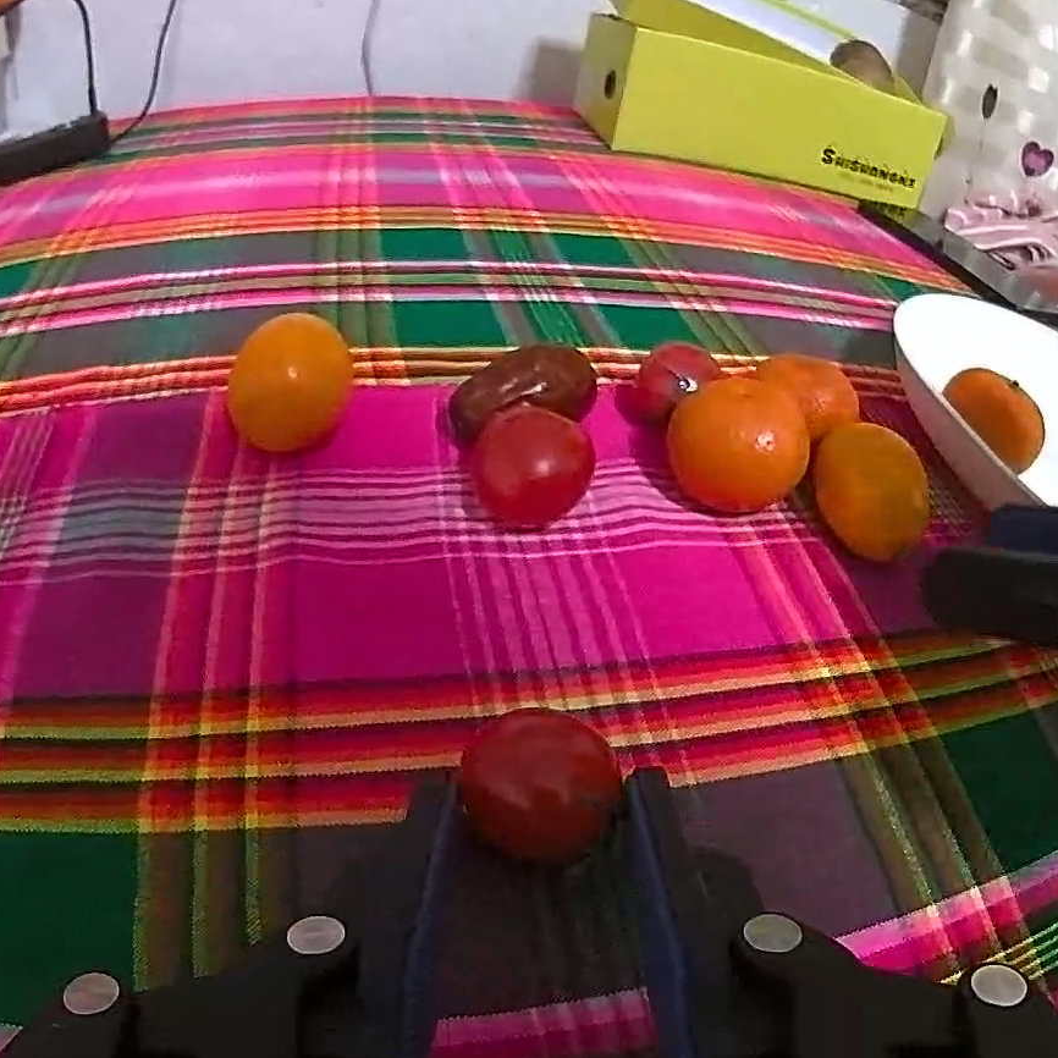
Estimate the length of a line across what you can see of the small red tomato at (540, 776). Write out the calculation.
Actual size: about 2.5 cm
Opposite edges: (530, 863), (549, 710)
Apparent size = sqrt((549 - 530)^2 + (863 - 710)^2) = 154 px
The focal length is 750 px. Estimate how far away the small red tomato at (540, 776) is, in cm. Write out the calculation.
Distance = focal length * actual size / apparent size = 750 * 2.5 / 154 = 12.2 cm
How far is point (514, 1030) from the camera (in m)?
0.10
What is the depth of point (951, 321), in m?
0.27
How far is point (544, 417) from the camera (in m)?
0.17
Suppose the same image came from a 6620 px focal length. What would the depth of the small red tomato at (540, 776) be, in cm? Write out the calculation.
Distance = focal length * actual size / apparent size = 6620 * 2.5 / 154 = 107.5 cm
